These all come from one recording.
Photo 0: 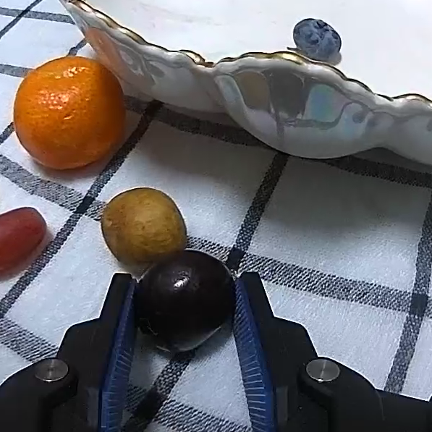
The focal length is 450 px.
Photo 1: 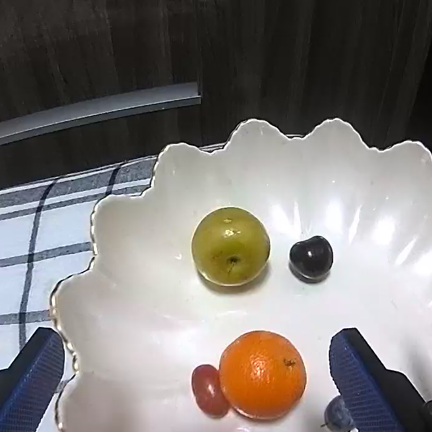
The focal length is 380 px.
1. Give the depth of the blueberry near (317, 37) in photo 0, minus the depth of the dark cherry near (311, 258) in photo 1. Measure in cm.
-5.1
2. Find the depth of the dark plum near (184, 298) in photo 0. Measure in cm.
11.0
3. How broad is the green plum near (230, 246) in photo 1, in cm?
4.8
